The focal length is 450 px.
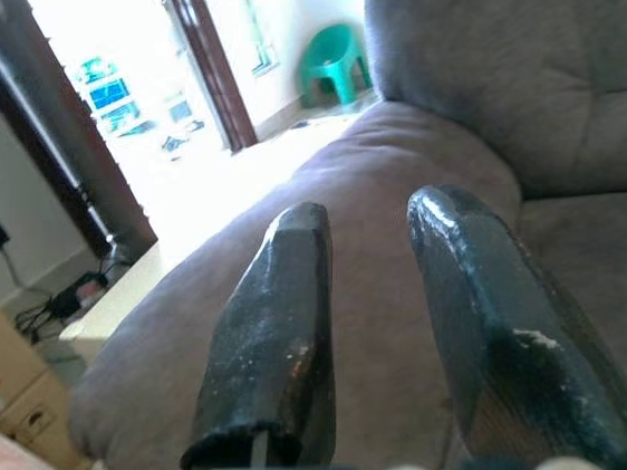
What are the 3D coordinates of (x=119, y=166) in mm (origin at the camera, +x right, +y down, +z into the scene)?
(-424, -151, 987)

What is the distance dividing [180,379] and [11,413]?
0.798 meters

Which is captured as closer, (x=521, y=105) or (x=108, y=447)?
(x=108, y=447)

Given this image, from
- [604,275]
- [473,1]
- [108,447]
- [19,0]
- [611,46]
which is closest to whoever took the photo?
[108,447]

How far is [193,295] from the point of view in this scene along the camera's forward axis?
0.358 metres

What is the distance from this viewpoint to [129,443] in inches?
11.54

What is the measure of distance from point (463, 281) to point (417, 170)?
0.459m

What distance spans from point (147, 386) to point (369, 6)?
0.619 meters

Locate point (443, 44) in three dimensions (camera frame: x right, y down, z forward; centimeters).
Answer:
(17.3, -25.6, 58.7)

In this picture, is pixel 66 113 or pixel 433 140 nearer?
pixel 433 140

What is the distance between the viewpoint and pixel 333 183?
1.562ft

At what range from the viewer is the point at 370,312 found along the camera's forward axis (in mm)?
343

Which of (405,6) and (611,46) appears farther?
(405,6)

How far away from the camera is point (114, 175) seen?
98.2cm

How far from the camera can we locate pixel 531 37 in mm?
536

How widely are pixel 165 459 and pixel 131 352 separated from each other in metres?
0.083

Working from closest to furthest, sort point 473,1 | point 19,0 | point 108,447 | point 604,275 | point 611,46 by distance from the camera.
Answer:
1. point 108,447
2. point 604,275
3. point 611,46
4. point 473,1
5. point 19,0

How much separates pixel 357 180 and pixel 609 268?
0.860ft

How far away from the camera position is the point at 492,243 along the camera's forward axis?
0.220 feet

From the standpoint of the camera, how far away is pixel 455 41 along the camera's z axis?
1.896ft

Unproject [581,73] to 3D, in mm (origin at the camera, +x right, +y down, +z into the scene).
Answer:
(322, -194, 522)

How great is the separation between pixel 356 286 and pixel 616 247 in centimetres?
29.0

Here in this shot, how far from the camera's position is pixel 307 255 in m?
0.069
